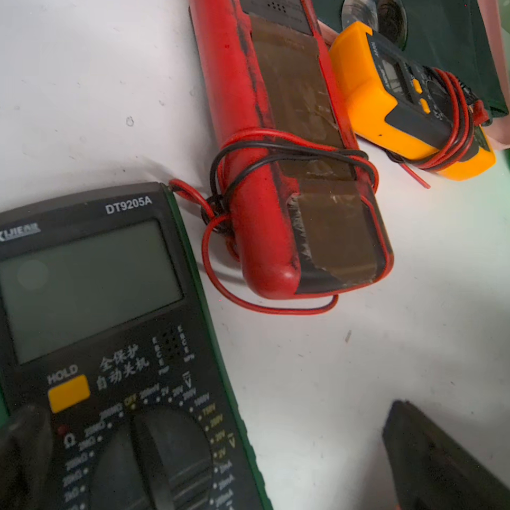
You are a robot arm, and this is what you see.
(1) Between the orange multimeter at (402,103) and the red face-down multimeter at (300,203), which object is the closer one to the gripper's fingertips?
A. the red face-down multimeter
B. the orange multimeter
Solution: A
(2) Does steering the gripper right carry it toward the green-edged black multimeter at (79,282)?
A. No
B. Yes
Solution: A
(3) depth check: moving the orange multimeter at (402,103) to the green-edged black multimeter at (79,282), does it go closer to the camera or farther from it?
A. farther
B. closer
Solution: B
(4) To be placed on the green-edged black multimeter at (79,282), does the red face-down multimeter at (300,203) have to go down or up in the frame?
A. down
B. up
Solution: A
